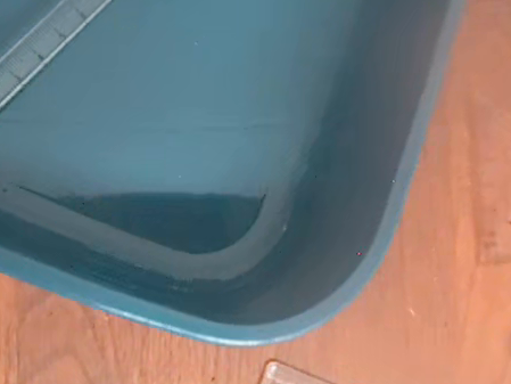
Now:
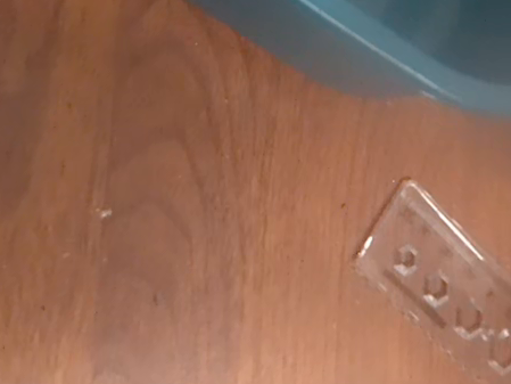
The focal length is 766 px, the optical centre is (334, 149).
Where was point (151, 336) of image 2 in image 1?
out of view
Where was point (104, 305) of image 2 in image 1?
out of view
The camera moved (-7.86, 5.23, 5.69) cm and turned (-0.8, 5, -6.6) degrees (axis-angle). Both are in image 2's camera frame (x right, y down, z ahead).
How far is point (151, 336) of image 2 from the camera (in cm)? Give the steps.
Match in image 1: out of view, so can't triangulate
Estimated depth ≈ 18.9 cm
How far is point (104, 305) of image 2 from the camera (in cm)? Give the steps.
Match in image 1: out of view, so can't triangulate
Estimated depth ≈ 18.5 cm
